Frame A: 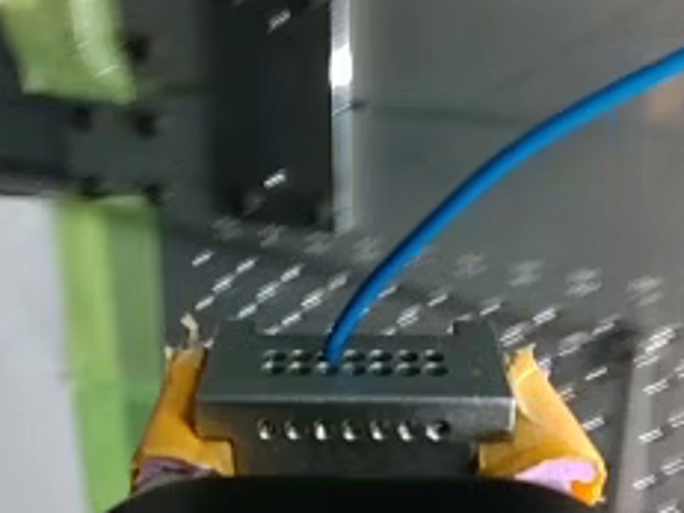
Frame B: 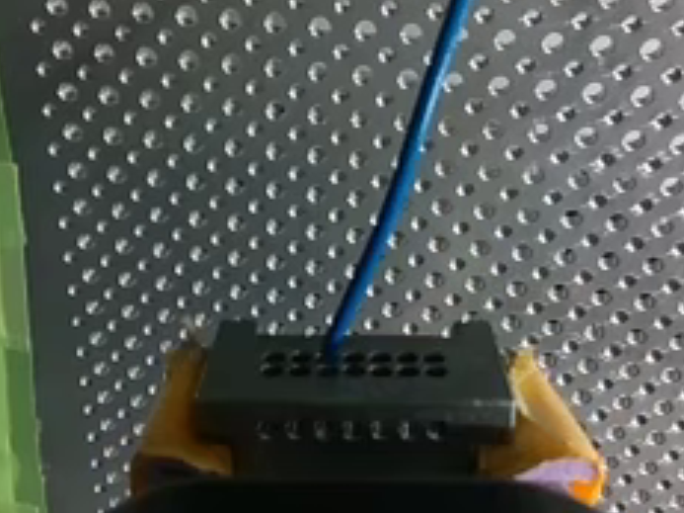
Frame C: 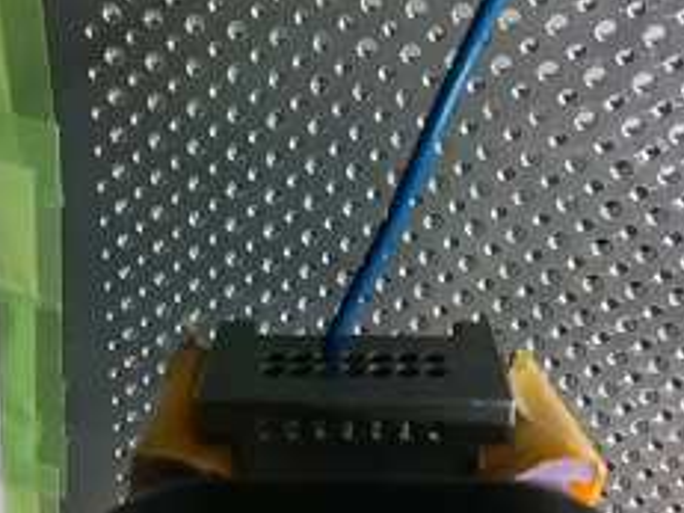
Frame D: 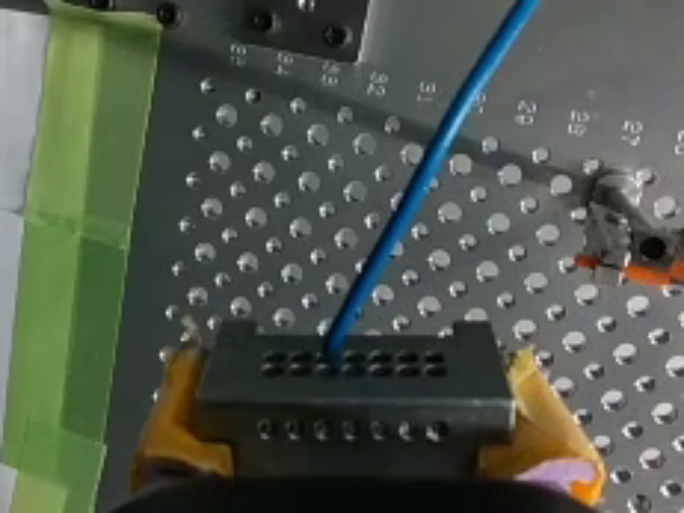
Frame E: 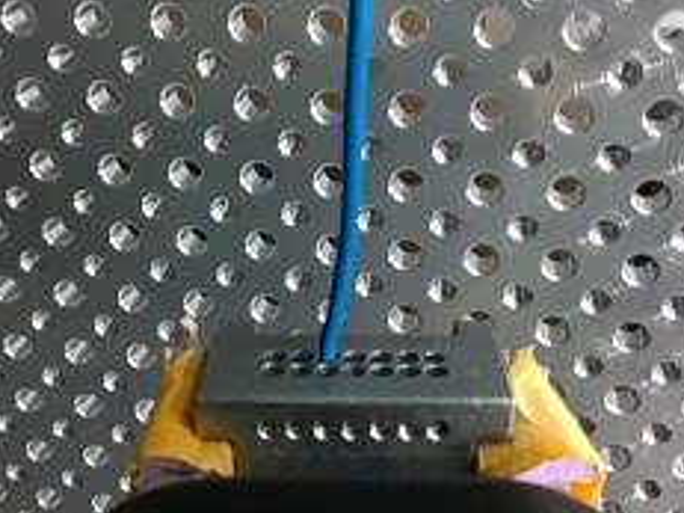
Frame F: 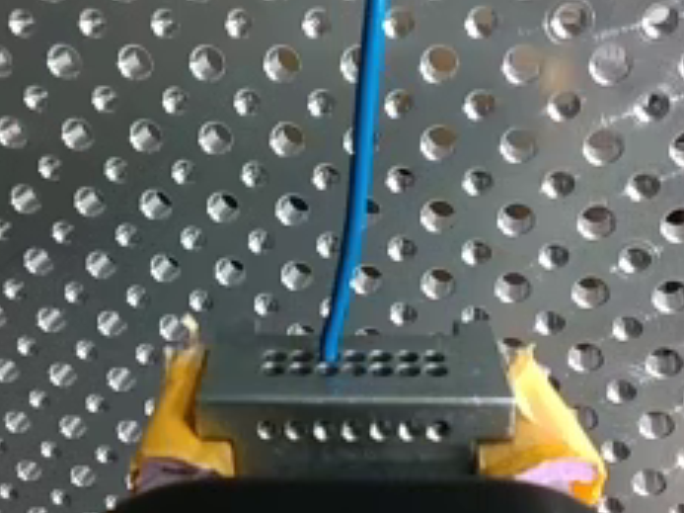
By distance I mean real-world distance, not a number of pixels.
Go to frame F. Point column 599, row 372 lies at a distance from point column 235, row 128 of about 12.0 centimeters.
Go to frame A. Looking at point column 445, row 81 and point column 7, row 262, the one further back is point column 7, row 262.
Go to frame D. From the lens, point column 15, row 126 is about 39.4 centimeters away.
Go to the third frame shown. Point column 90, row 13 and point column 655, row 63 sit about 25.4 centimeters from each other.
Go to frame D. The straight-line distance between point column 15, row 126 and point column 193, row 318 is 11.6 centimeters.
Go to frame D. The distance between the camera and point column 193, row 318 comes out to 39.3 centimeters.
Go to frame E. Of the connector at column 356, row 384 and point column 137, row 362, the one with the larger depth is point column 137, row 362.
